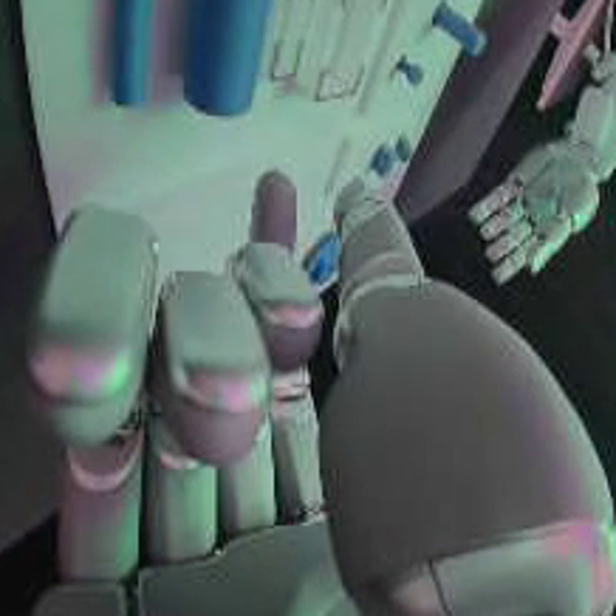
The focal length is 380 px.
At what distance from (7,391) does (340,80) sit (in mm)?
249

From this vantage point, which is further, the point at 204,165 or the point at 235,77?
the point at 204,165

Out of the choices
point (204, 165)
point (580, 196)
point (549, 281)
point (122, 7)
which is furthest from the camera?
point (549, 281)

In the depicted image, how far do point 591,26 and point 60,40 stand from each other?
74.94 inches

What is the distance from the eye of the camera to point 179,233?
0.713ft

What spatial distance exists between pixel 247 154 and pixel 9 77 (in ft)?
0.46

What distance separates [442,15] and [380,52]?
0.06 meters

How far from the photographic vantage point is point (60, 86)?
0.12 meters

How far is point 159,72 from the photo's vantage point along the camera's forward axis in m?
0.15

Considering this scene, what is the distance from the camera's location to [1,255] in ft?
0.46

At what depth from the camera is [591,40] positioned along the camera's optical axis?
1.27m

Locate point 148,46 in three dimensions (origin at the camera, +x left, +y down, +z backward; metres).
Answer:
(0.062, -0.078, -0.125)

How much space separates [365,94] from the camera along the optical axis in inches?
10.76

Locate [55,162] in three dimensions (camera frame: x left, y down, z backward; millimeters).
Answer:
(107, -48, -136)

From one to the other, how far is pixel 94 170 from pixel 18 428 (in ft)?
0.52

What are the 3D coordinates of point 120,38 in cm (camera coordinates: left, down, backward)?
(7.0, -7.8, -11.7)

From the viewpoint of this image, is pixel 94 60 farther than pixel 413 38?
No

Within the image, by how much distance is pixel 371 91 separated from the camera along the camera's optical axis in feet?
0.91

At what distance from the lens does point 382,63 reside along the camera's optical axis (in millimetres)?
261

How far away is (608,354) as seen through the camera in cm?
119.9

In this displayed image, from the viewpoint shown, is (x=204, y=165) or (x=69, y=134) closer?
(x=69, y=134)

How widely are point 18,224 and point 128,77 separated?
0.242 ft

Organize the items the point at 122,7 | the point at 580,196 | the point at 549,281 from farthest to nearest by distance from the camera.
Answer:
1. the point at 549,281
2. the point at 580,196
3. the point at 122,7
